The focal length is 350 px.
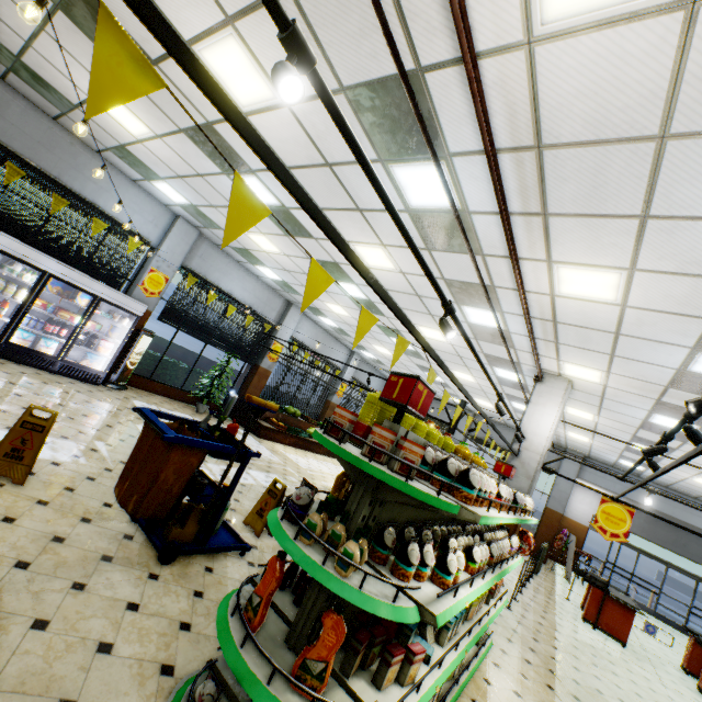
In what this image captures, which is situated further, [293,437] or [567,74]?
[293,437]

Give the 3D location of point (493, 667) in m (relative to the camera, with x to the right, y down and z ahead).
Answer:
(1.84, 4.10, 4.55)

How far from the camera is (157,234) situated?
32.3ft

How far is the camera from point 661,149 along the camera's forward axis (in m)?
2.74

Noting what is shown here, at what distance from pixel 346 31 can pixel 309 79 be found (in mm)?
2161

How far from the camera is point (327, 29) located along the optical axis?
3.06m

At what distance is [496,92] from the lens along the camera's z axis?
2.91 meters

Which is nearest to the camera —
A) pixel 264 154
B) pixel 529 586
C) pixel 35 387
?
pixel 264 154

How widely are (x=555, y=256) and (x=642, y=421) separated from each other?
6716mm

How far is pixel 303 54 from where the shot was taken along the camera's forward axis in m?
1.42

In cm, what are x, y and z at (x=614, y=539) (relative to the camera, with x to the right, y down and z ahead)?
(524, 374, 697)

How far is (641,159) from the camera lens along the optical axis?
288 centimetres

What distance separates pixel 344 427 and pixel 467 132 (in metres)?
3.05

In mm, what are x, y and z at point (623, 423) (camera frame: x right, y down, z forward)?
(7214, 1930, 9289)

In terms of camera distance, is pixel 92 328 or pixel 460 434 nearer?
pixel 92 328

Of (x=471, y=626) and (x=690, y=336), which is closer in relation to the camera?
(x=471, y=626)

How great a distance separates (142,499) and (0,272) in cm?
745

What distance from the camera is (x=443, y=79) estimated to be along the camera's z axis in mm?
3010

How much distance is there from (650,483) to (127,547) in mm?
18595

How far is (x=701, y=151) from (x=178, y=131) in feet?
21.8

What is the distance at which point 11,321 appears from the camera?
7188 millimetres

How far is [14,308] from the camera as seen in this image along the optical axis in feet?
25.1

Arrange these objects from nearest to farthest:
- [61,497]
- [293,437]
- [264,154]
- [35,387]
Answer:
[264,154]
[61,497]
[35,387]
[293,437]
